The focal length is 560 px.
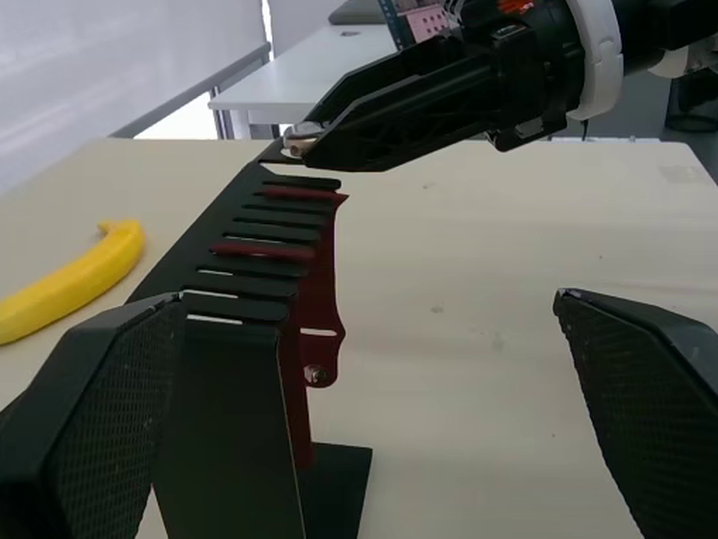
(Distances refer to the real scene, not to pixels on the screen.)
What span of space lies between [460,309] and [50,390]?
36.9 cm

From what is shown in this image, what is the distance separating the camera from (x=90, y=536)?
63 mm

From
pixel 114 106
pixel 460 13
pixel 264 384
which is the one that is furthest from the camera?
pixel 114 106

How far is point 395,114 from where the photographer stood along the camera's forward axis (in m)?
0.196

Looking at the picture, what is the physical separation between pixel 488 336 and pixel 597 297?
0.301 metres

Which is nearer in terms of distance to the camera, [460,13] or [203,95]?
[460,13]

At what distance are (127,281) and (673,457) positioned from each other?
46.3 centimetres

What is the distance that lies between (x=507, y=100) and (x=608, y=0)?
48mm

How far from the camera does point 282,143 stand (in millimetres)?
206

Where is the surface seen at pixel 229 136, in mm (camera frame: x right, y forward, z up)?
(-293, 1241, 300)

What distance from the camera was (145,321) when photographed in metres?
0.082

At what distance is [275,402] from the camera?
14.5 centimetres

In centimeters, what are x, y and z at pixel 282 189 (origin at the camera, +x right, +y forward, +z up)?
(-2.7, 20.0, 2.9)

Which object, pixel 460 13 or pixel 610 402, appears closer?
pixel 610 402

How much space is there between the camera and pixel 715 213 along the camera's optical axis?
518mm

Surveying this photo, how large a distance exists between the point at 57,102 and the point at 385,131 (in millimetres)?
882

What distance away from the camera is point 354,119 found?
19.8 cm

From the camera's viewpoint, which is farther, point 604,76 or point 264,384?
point 604,76

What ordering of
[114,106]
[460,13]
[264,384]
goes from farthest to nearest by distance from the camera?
1. [114,106]
2. [460,13]
3. [264,384]

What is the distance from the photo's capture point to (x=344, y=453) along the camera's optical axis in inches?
12.11

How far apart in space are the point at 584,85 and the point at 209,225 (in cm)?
14.7

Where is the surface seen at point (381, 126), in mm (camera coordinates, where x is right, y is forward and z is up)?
(8, 197, 51)

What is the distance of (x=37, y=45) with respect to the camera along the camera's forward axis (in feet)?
2.754
